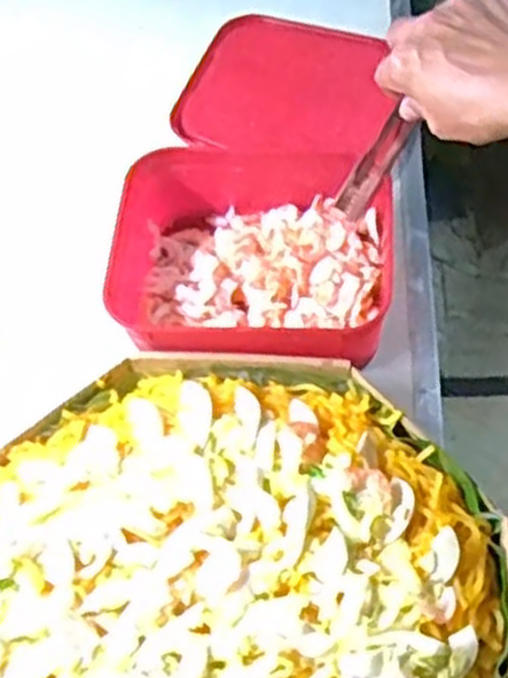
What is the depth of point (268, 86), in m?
0.772
